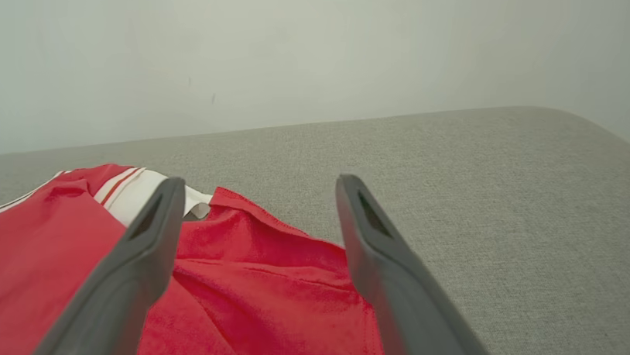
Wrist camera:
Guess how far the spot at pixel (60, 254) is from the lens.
Approx. 0.233 meters
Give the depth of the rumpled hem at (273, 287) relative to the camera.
Approx. 0.231 meters
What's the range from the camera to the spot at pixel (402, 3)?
Approx. 0.574 meters
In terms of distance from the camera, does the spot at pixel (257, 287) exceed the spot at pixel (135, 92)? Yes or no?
No
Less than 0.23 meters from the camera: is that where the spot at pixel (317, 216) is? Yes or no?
No
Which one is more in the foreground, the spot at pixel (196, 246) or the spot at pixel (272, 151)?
The spot at pixel (196, 246)
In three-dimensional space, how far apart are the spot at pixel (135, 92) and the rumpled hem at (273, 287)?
Approx. 0.522 meters
